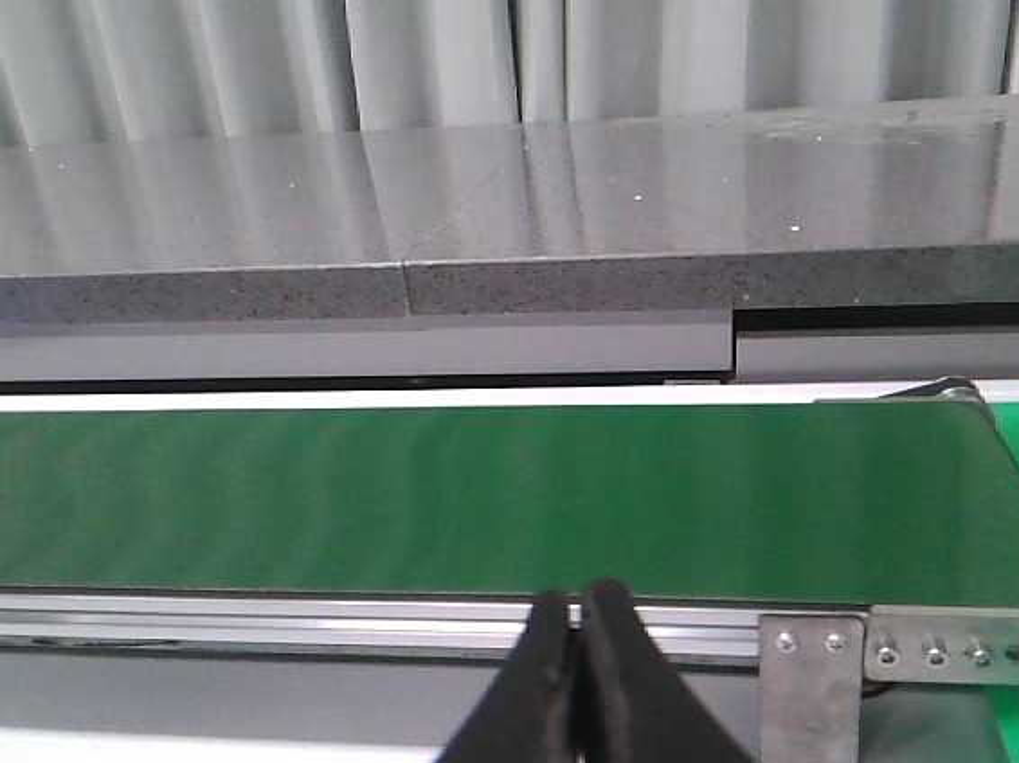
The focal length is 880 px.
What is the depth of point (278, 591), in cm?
31.8
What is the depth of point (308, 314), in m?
0.62
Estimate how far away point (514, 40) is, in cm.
116.1
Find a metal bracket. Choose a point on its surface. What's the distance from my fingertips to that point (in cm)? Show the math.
Where the fingertips would meet: at (593, 654), depth ≈ 11.7 cm
Metal bracket: at (811, 652), depth ≈ 29.2 cm
Ahead = object depth - fingertip depth = 29.2 - 11.7 = 17.5 cm
Right of the fingertips ≈ 7.6 cm
Down from the fingertips ≈ 4.7 cm
Total distance = √(ahead² + right² + down²) = √(17.5² + 7.6² + 4.7²) = 19.6 cm
